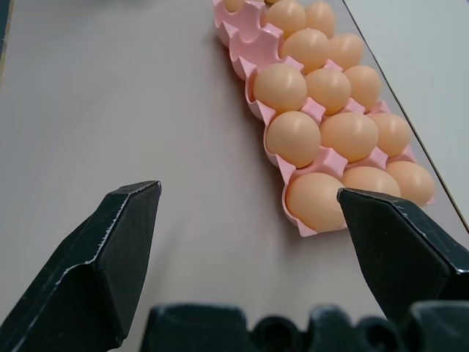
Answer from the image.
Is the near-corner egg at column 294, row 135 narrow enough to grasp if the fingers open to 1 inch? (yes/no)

No

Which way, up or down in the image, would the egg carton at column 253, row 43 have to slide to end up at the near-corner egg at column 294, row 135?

Down

